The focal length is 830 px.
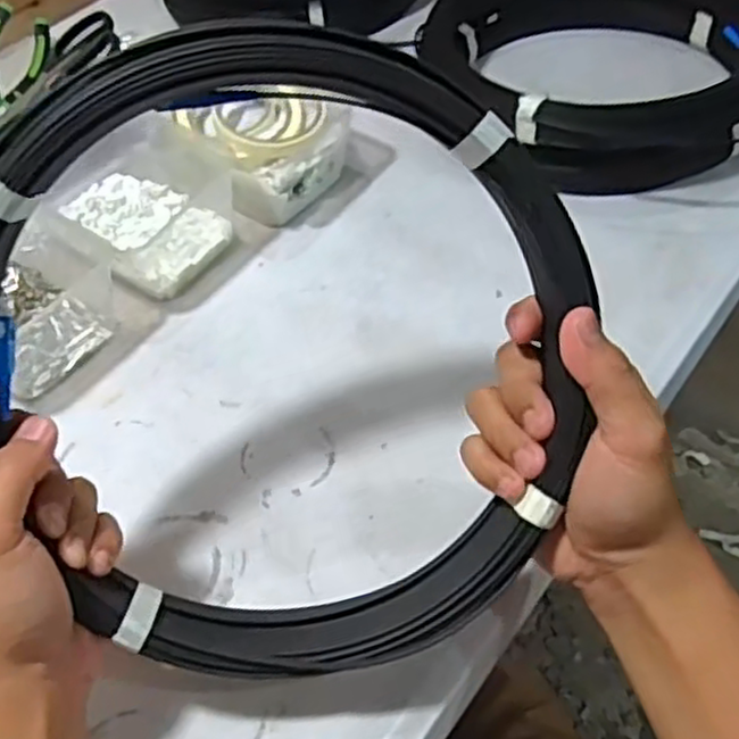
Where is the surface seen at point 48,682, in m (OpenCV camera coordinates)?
(-0.131, 0.127, 0.329)

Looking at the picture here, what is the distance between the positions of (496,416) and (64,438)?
0.972 feet

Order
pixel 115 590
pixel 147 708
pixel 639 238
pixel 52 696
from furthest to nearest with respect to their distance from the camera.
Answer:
pixel 639 238 → pixel 147 708 → pixel 115 590 → pixel 52 696

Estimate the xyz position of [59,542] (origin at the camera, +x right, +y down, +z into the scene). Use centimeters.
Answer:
(-13.6, 7.6, 35.5)

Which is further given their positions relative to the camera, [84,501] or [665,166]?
[665,166]

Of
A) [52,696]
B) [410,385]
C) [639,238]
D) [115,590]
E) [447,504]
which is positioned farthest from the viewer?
[639,238]

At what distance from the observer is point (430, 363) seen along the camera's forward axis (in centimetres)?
54.7

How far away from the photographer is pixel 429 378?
0.54m

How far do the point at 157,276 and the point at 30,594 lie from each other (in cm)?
31.5

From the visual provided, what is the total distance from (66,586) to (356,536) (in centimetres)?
17.6

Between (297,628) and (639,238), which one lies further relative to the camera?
(639,238)

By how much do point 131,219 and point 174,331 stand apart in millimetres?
117

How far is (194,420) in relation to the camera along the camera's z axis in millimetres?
540

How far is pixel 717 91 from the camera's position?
61.4cm

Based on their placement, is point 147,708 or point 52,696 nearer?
point 52,696

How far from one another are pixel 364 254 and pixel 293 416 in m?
0.16

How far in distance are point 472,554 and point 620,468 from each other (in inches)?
3.37

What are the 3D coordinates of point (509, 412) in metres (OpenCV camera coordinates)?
(0.064, 0.019, 0.377)

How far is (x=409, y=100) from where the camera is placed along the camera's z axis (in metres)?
0.34

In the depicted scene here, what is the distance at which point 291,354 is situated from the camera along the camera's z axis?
569 mm

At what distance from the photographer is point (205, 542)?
1.554 feet

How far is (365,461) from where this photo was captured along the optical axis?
50.4 cm

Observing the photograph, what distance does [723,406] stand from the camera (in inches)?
55.26
